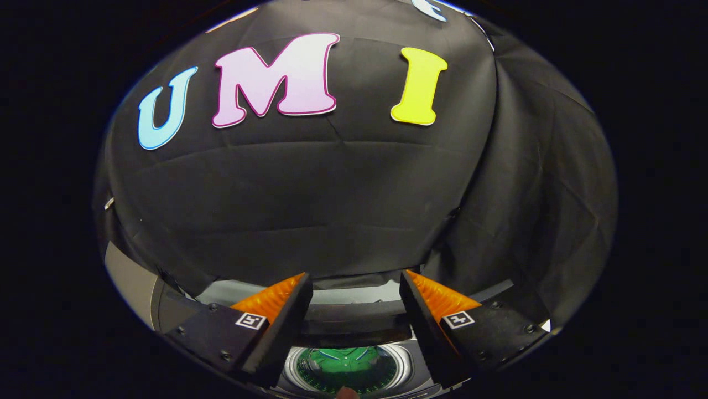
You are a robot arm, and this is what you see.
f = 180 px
Which has the lower depth value, pixel (471, 256) or pixel (375, 99)?
Pixel (375, 99).
How far does the camera sit from pixel (333, 153)? [m]
About 0.490 m.
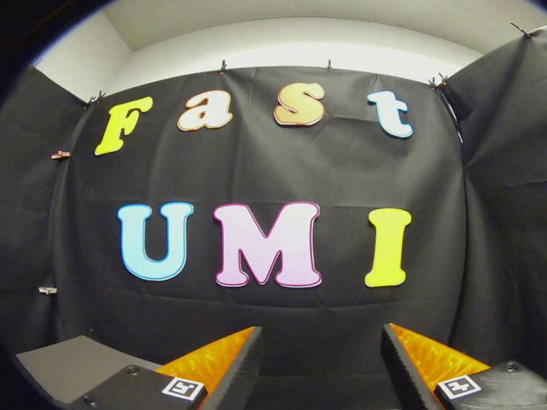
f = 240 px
Which has the lower depth value, pixel (500, 183) or pixel (345, 379)?
Pixel (500, 183).
How far does the camera sit from pixel (290, 255)? [m]
About 0.737 m.
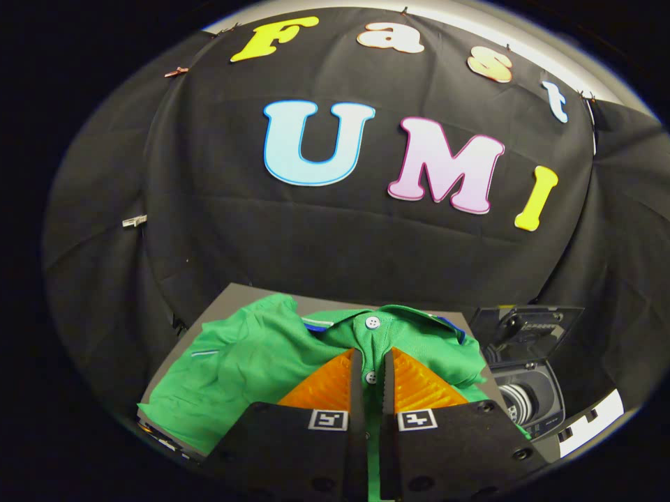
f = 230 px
Which has the lower depth value, pixel (481, 173) or pixel (398, 300)?
Pixel (481, 173).
How far does the camera sit from pixel (378, 208)? [m]
About 0.656 m.
